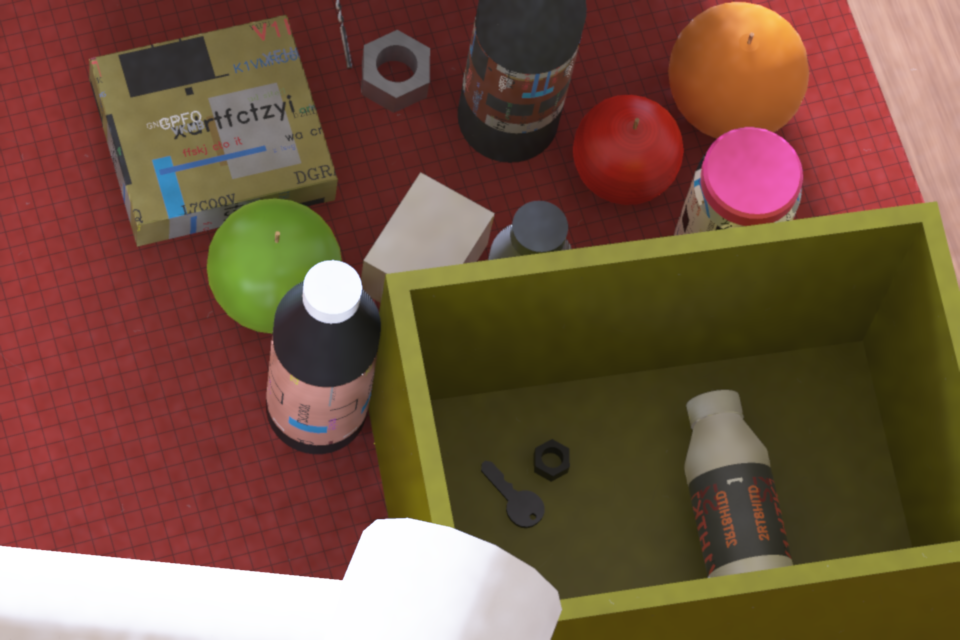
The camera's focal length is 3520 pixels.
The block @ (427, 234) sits 2.0 m from the camera.
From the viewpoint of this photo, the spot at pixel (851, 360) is 2.0 m away.
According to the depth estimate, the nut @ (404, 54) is 2.1 m from the camera.
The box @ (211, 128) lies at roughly 2.0 m from the camera.
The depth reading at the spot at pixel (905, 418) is 2.0 m.
